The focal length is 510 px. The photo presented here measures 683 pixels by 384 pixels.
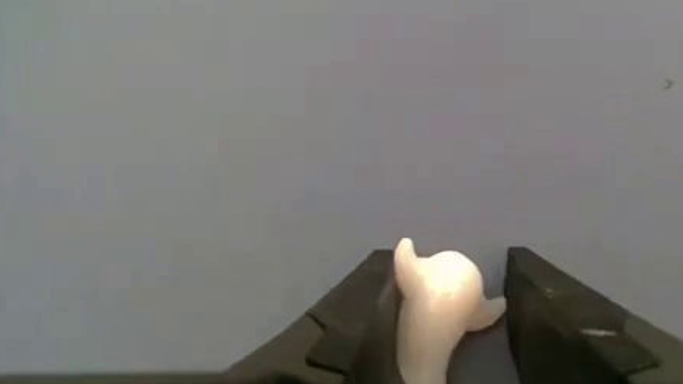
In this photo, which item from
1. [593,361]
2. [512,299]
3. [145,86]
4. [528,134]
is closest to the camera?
[593,361]

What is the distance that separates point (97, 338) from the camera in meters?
0.115

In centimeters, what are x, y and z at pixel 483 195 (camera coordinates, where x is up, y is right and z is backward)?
(-0.1, 3.3, -11.3)

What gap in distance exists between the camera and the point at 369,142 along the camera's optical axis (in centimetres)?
12.2

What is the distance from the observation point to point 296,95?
0.426ft

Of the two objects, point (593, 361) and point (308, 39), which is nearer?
point (593, 361)

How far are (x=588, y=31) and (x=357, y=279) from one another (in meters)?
0.091

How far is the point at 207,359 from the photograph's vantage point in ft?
0.361

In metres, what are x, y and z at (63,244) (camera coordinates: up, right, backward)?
(-0.012, -0.064, -0.125)

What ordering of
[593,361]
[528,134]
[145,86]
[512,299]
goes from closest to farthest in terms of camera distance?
[593,361], [512,299], [528,134], [145,86]

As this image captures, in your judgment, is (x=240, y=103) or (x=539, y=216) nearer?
(x=539, y=216)

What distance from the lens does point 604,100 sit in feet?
0.382

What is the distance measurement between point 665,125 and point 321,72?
86mm

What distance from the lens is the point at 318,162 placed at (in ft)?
0.402

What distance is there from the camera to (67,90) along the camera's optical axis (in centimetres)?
14.1

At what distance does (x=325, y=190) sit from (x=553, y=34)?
7.1 cm

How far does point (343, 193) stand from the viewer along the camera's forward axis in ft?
0.389

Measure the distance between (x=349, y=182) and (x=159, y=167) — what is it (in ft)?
0.153

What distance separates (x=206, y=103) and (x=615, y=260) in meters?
0.105

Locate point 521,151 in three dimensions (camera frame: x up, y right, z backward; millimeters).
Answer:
(10, 43, -115)

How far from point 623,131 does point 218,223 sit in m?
0.098

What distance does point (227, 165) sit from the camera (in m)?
0.126
